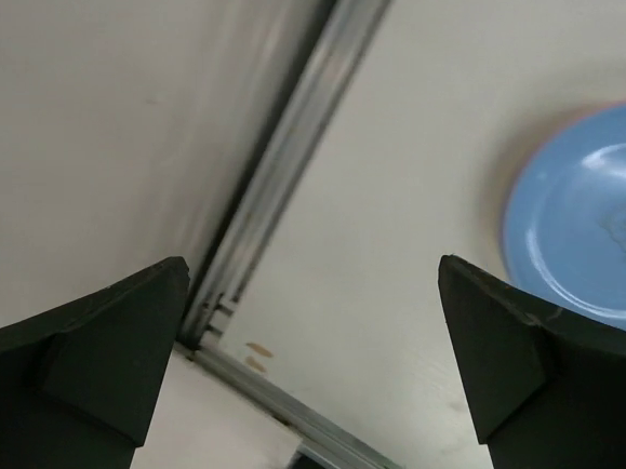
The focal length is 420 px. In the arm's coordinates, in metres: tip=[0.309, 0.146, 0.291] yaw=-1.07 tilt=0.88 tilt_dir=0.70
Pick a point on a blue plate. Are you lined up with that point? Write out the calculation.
Blue plate: pixel (604, 223)
Going straight down, the gripper lands at: (386, 223)
Offset right in the picture ≈ 0.191 m
Offset up in the picture ≈ 0.001 m
Picture right, in the arm's axes = (cos(yaw), sin(yaw)) = (cos(-1.07), sin(-1.07)) = (0.480, -0.877)
Picture up, in the arm's axes = (-sin(yaw), cos(yaw)) = (0.877, 0.480)
Move = offset right · picture right + offset up · picture up = 0.191 · (0.480, -0.877) + 0.001 · (0.877, 0.480) = (0.093, -0.167) m
Target = tip + move = (0.309, 0.146) + (0.093, -0.167) = (0.402, -0.021) m
Length of the move = √(0.093² + (-0.167)²) = 0.191 m
Lined up (within 0.02 m)? 0.191 ≥ 0.02, so no
